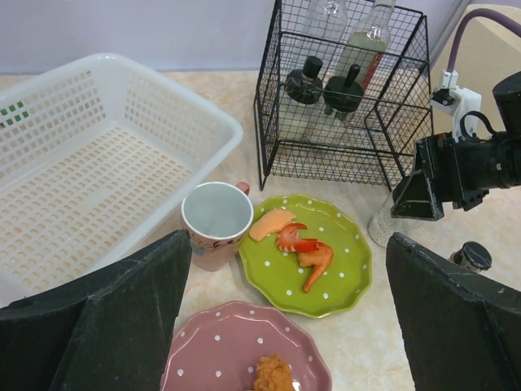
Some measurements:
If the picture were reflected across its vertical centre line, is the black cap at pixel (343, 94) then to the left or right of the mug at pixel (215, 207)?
Left
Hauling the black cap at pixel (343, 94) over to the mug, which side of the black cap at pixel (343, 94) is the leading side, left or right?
Left
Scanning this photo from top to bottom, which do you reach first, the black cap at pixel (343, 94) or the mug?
The black cap
